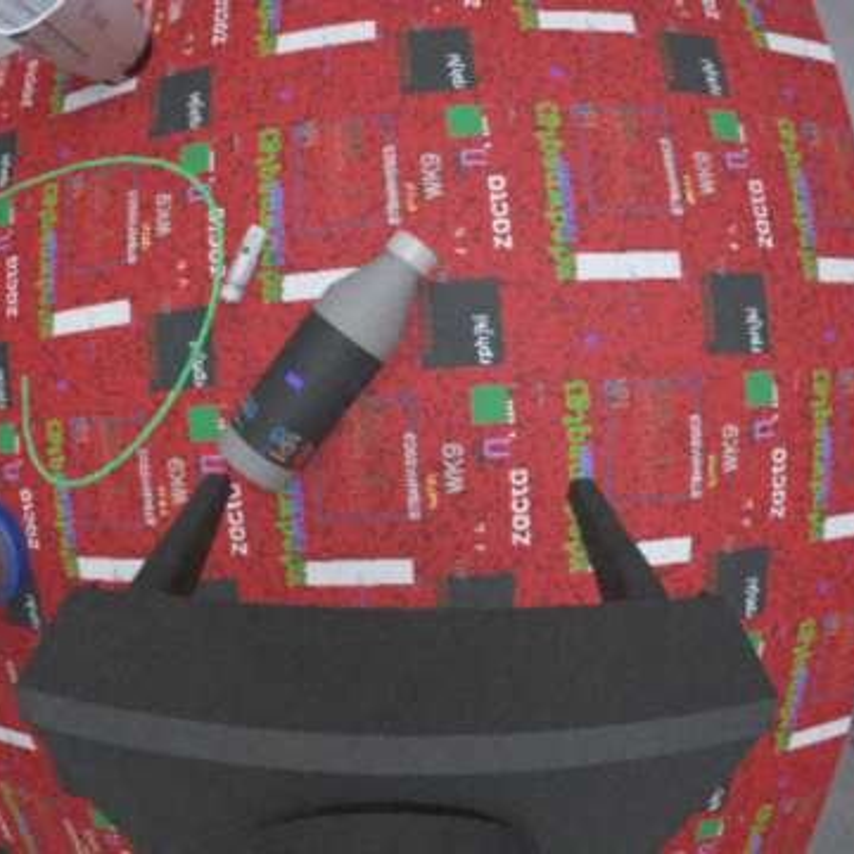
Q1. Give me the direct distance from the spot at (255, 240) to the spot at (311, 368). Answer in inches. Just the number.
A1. 4.1

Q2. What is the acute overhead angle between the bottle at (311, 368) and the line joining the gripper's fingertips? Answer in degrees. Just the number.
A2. 53

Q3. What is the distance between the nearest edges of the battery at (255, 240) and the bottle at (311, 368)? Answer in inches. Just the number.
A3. 2.0

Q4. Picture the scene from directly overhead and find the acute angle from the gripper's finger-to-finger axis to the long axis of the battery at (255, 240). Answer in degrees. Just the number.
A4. 67

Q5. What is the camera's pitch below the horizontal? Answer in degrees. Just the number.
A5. 85

